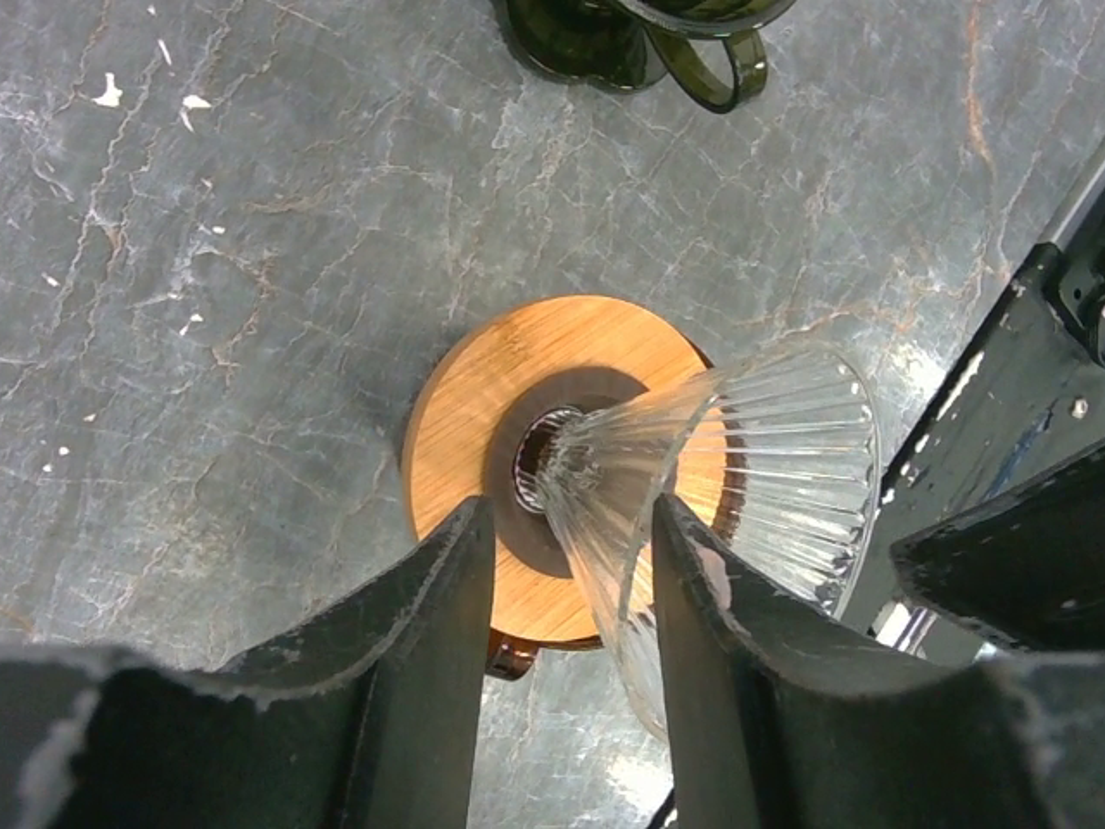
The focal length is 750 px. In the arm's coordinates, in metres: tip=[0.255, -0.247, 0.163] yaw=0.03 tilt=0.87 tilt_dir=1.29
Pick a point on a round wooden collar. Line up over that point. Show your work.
Round wooden collar: at (575, 349)
Where the gripper would land: (500, 473)
Gap right in the image ≈ 0.022 m
Gap up in the image ≈ 0.033 m
Image right, in the arm's axes = (cos(yaw), sin(yaw)) = (cos(0.03), sin(0.03)) = (1.000, 0.030)
Image up, in the arm's axes = (-sin(yaw), cos(yaw)) = (-0.030, 1.000)
Move = gap right × image right + gap up × image up = 0.022 × (1.000, 0.030) + 0.033 × (-0.030, 1.000) = (0.021, 0.034) m
Target = tip + move = (0.255, -0.247) + (0.021, 0.034) = (0.276, -0.213) m
Length of the move = √(0.021² + 0.034²) = 0.040 m
Lined up already (within 0.02 m)? 0.040 ≥ 0.02, so no
